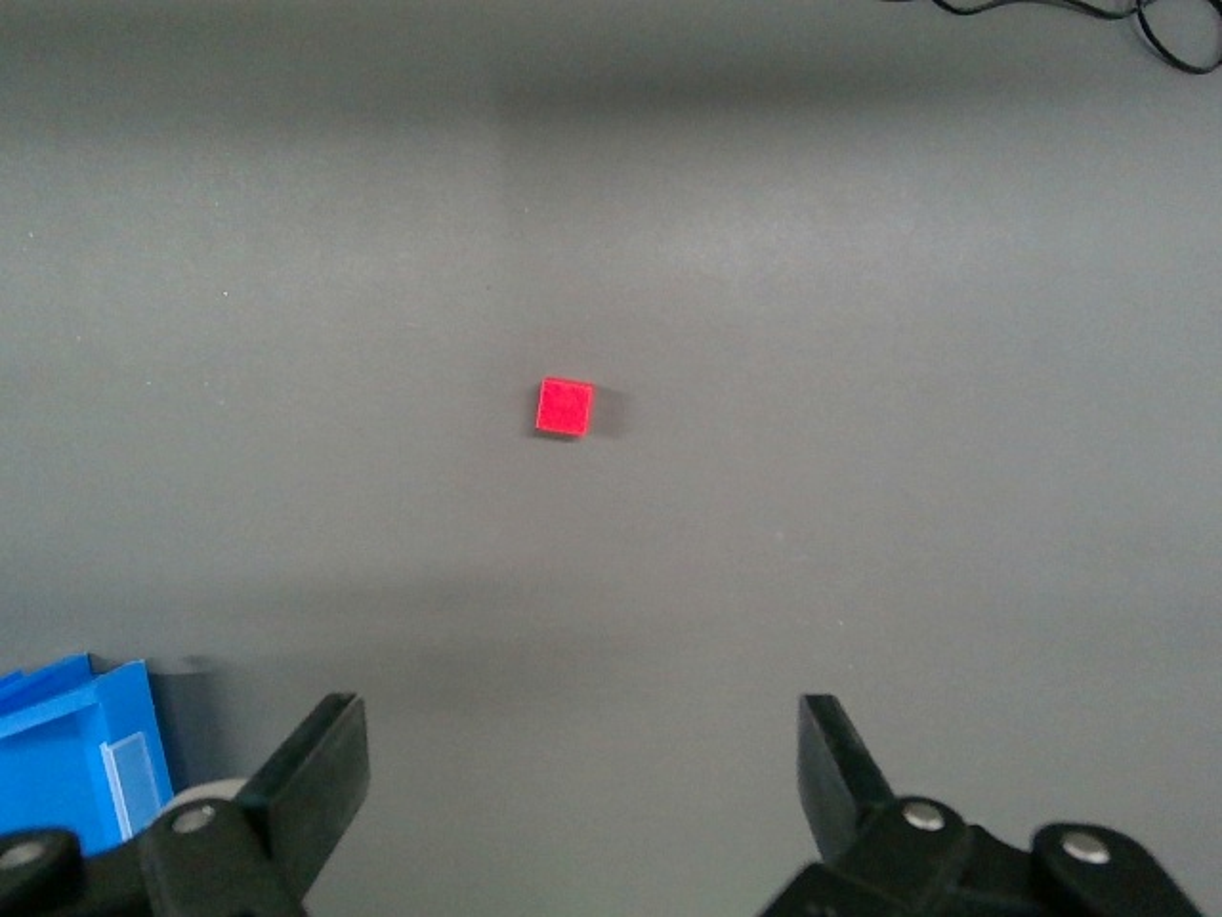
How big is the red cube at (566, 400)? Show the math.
Actual size ~ 3.9 cm
Edge pixels: (561, 434), (569, 381)
Apparent size = sqrt((569 - 561)**2 + (434 - 381)**2) = 54 px
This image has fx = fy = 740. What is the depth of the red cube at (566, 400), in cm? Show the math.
Distance = focal length * actual size / apparent size = 740 * 3.9 / 54 = 53.4 cm
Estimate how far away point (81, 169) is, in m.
0.536
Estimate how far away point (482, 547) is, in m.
0.575
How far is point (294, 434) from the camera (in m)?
0.563
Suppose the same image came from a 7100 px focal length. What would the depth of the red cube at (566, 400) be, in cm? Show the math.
Distance = focal length * actual size / apparent size = 7100 * 3.9 / 54 = 512.8 cm
